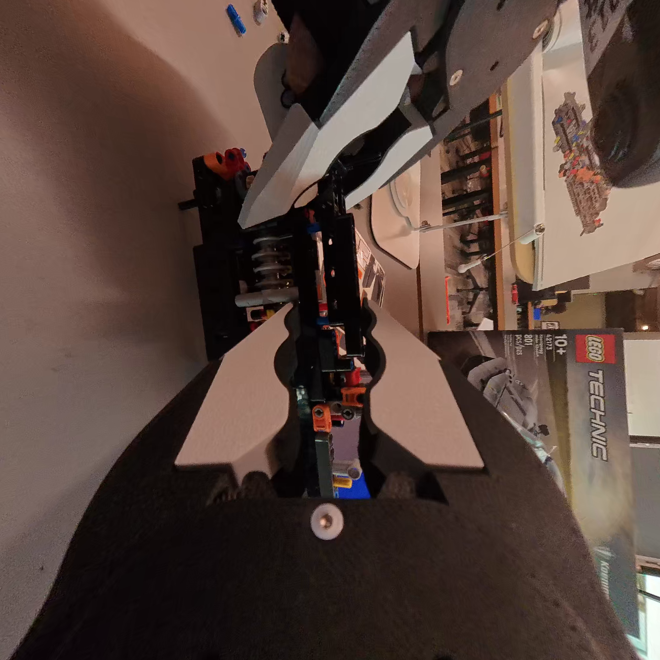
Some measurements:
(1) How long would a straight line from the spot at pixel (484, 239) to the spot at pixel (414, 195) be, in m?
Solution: roughly 3.971 meters
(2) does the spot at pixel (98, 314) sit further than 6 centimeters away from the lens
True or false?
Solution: true
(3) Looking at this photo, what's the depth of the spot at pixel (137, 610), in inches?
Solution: roughly 1.6 inches
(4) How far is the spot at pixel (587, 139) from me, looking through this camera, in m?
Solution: roughly 0.307 meters
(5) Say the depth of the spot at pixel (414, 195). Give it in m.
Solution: roughly 0.480 meters
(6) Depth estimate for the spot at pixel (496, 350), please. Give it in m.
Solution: roughly 0.458 meters
